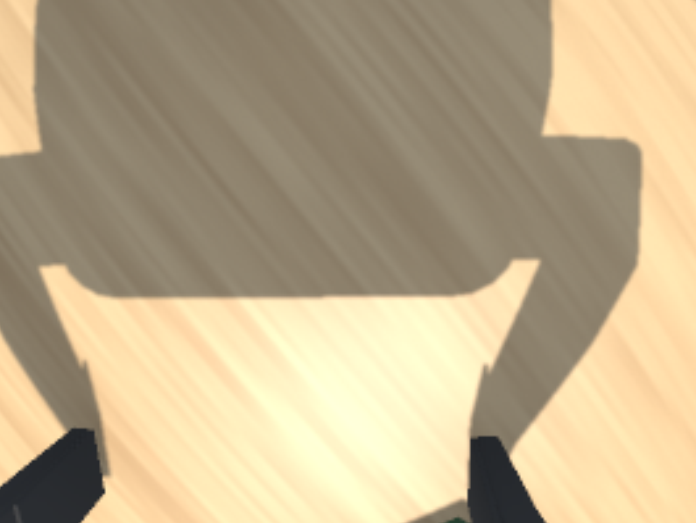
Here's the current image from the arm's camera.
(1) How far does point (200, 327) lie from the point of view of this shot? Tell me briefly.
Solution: I'd say 12.5 centimeters.
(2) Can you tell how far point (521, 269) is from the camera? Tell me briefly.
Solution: It's about 11.9 centimeters away.
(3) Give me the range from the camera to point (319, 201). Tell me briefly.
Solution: 11.9 centimeters, roughly.
